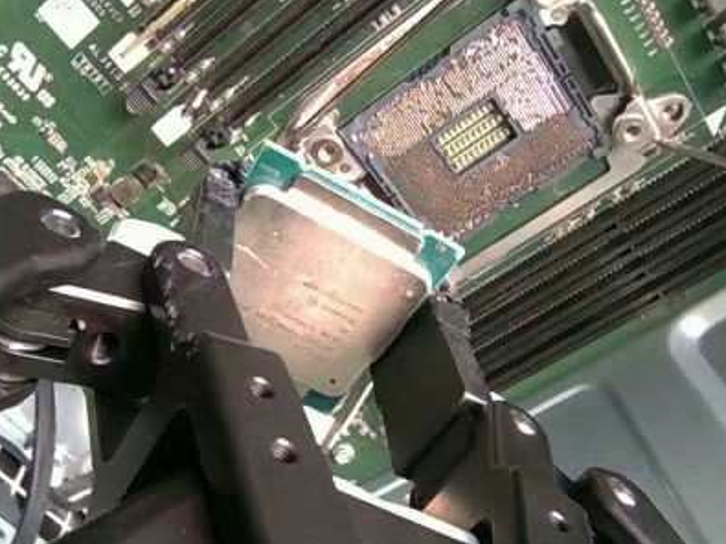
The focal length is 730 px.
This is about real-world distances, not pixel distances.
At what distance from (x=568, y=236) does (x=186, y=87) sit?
0.401ft

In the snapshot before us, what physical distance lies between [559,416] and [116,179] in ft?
0.529

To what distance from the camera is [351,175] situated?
0.214 m

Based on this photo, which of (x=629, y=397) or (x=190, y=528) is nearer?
(x=190, y=528)

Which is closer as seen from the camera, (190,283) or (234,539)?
(234,539)

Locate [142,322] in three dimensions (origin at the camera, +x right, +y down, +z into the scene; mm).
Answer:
(-34, 8, 110)

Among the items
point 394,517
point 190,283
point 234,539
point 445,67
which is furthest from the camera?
point 445,67

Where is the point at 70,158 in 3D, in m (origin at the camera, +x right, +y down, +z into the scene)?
(-0.086, -0.034, 0.208)

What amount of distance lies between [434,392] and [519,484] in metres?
0.034

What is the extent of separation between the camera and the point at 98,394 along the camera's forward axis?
112 mm

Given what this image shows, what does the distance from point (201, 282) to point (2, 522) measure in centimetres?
11.8

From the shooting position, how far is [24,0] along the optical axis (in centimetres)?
18.7

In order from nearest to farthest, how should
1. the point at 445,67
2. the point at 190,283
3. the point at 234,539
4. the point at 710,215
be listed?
the point at 234,539
the point at 190,283
the point at 445,67
the point at 710,215

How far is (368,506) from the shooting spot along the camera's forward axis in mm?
90

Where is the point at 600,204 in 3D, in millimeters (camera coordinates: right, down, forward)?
(70, -20, 227)

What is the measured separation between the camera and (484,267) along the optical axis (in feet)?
0.769

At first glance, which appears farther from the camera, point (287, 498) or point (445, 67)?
point (445, 67)

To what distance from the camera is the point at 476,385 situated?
0.130 metres

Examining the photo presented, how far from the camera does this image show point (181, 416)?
90mm

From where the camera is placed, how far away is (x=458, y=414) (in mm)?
125

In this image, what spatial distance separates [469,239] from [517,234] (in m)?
0.014

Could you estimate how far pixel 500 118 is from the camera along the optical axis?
8.30 inches

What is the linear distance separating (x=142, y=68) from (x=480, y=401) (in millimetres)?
134
